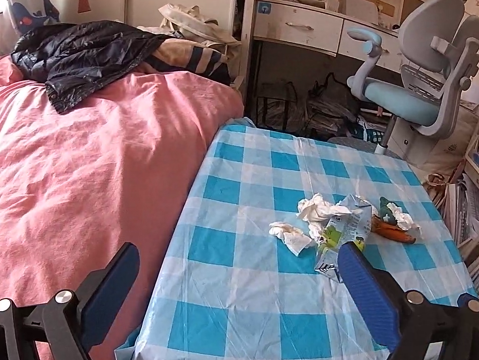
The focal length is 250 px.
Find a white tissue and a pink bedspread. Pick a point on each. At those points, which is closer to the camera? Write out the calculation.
White tissue: at (291, 236), depth ≈ 30.9 cm
Pink bedspread: at (29, 197), depth ≈ 24.7 cm
Compare the depths: 24.7 < 30.9
Answer: pink bedspread
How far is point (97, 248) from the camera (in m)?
0.238
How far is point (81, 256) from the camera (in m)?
0.219
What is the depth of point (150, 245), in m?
0.289
